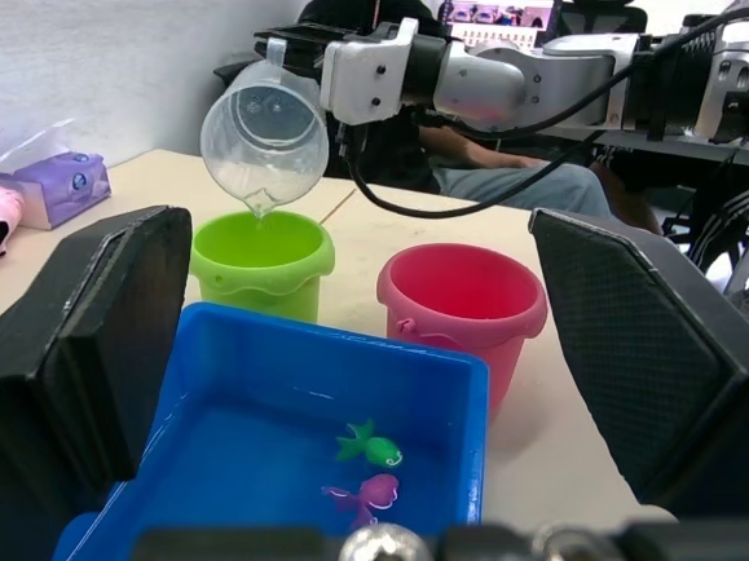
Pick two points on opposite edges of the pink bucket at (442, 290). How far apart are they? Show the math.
True size ≈ 9.7 cm
Opposite edges: (395, 254), (521, 351)
Apparent size = √((521 - 395)² + (351 - 254)²) = 159 px
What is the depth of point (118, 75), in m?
0.79
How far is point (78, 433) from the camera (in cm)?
6.1
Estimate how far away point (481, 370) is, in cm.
26.8
